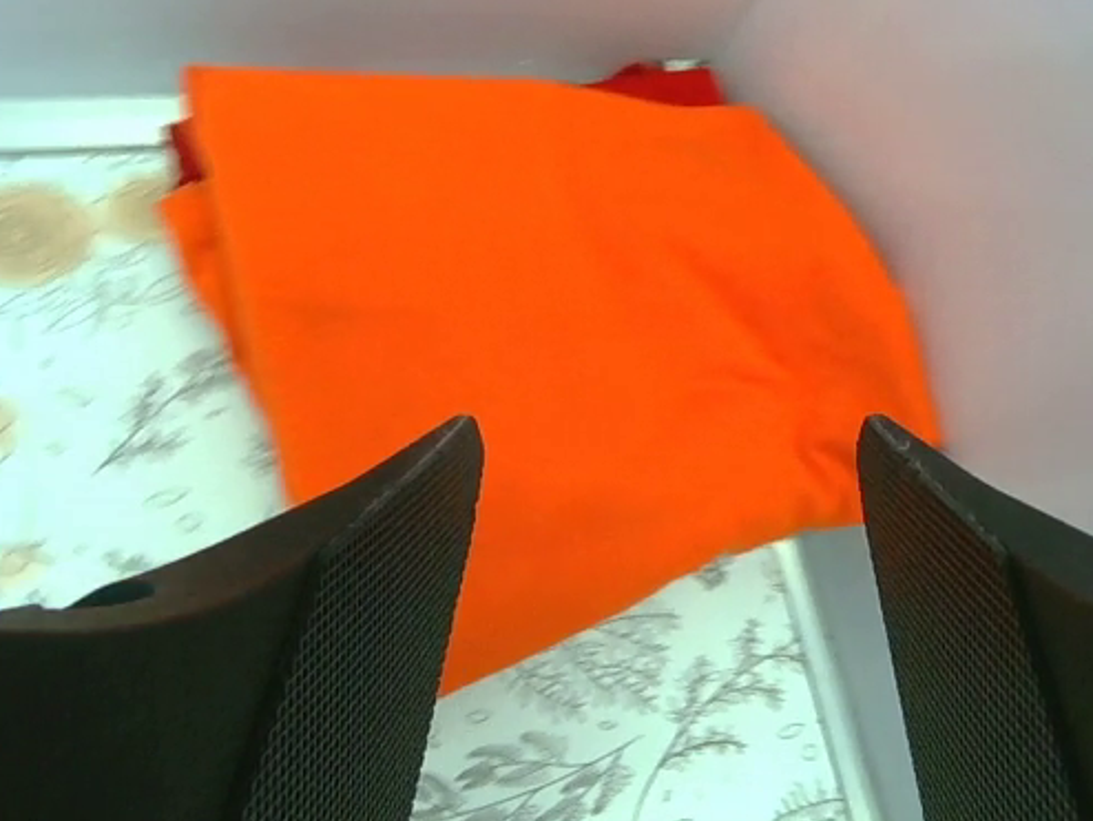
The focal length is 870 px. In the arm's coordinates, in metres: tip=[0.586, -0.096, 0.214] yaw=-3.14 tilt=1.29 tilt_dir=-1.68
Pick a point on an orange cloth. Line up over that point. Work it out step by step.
Orange cloth: at (618, 279)
Spot straight below the gripper: (498, 553)
Offset right in the picture: about 0.032 m
Offset up in the picture: about 0.095 m
Picture right, in the arm's axes = (cos(yaw), sin(yaw)) = (cos(-3.14), sin(-3.14)) = (-1.000, -0.002)
Picture up, in the arm's axes = (-sin(yaw), cos(yaw)) = (0.002, -1.000)
Move = offset right * picture right + offset up * picture up = 0.032 * (-1.000, -0.002) + 0.095 * (0.002, -1.000) = (-0.032, -0.095) m
New position = tip + move = (0.586, -0.096) + (-0.032, -0.095) = (0.554, -0.191) m
Length of the move = sqrt((-0.032)^2 + (-0.095)^2) = 0.100 m
Lined up already (within 0.02 m)? 0.100 >= 0.02, so no
